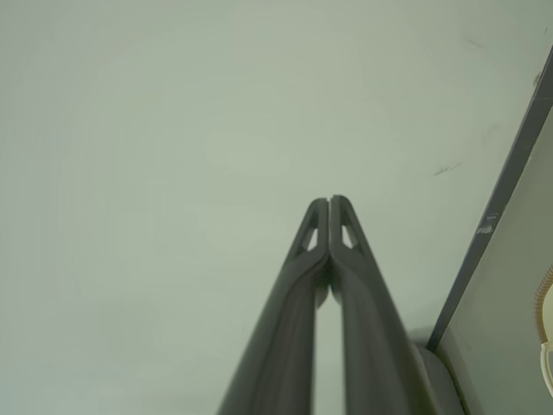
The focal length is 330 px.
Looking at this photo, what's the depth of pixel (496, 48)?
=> 0.469 metres
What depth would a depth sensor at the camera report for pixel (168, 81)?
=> 0.470 metres
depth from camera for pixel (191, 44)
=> 0.448 metres
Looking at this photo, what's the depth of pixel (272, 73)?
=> 0.476 metres
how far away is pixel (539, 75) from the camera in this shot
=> 0.494 metres
